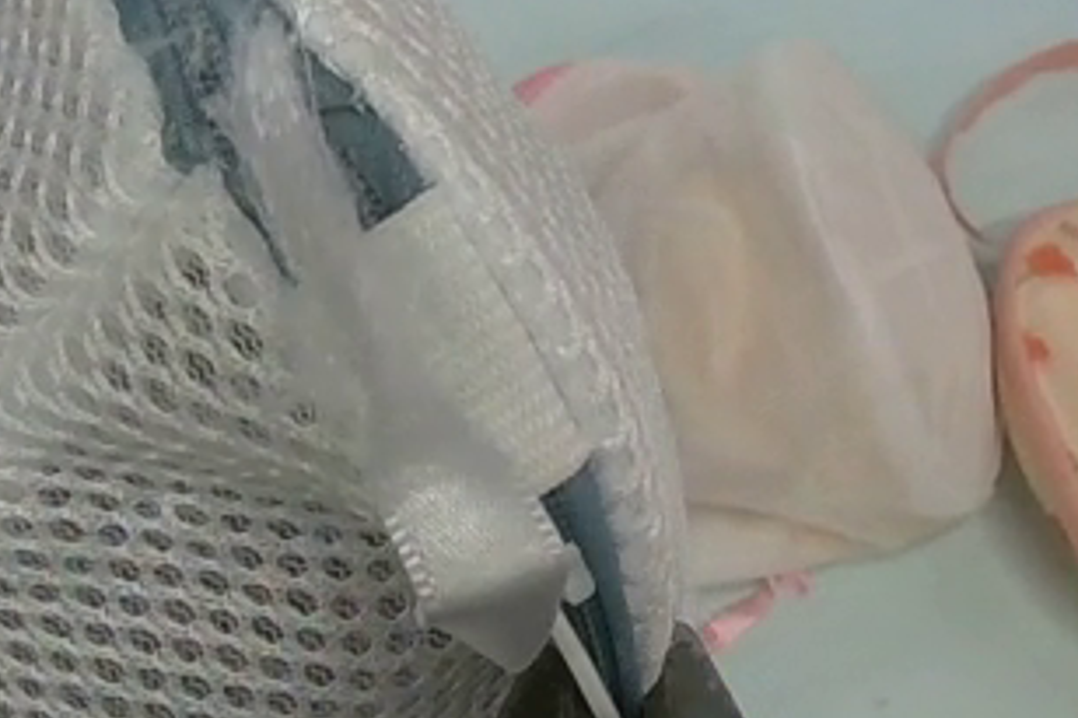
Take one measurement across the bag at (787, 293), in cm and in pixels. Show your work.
Physical size ≈ 15.1 cm
Edges: (713, 80), (879, 552)
Size in the image = sqrt((879 - 713)^2 + (552 - 80)^2) = 500 px
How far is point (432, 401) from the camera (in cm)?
10.4
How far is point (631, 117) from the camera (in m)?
0.419
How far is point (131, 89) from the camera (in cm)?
10.9
